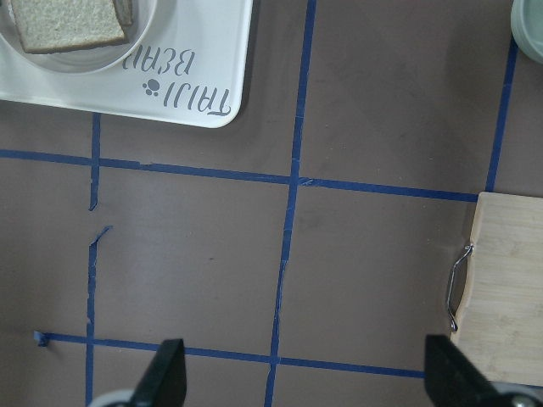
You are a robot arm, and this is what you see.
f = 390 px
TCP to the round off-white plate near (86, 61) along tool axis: 32.8 cm.
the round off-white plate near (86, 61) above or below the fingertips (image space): Above.
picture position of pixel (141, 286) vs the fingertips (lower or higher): Higher.
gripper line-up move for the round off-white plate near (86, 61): 23.5 cm left and 19.1 cm up.
